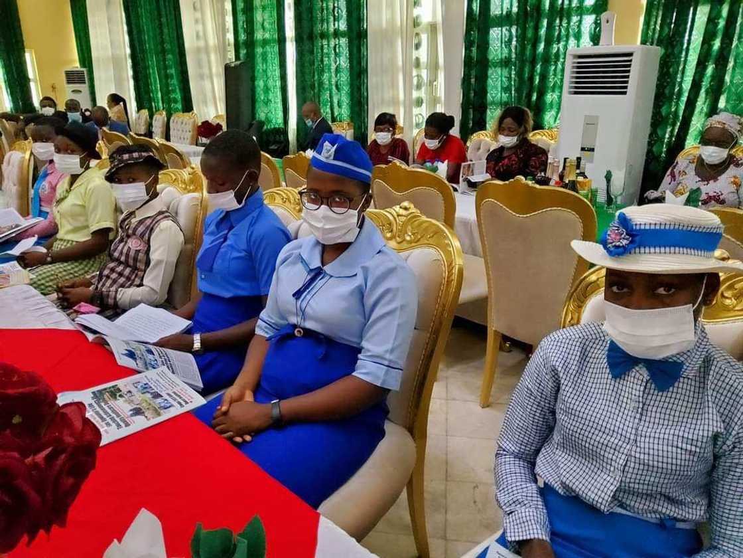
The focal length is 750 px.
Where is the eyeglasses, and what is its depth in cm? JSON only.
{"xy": [329, 200], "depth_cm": 171.6}
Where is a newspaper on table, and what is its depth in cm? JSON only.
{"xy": [135, 403], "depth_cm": 147.9}
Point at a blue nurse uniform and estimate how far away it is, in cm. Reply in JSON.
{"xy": [328, 353], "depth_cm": 165.8}
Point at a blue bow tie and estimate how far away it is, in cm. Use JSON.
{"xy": [652, 367], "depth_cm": 131.2}
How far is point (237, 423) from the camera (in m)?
1.584
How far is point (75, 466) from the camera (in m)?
0.967
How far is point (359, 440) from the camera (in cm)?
162.3
